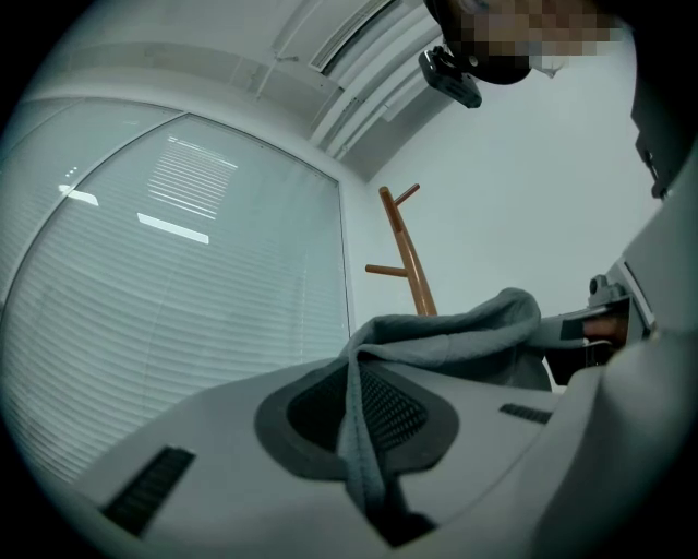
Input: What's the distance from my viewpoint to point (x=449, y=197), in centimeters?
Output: Around 68.8 cm.
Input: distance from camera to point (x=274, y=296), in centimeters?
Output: Around 44.1 cm.
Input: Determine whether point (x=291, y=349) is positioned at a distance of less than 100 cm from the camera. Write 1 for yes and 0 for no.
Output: 1
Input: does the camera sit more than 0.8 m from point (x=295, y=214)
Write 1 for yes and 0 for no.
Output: 0
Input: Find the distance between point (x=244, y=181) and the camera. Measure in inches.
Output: Around 20.4 in.
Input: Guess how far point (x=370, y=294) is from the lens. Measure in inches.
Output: Around 26.6 in.
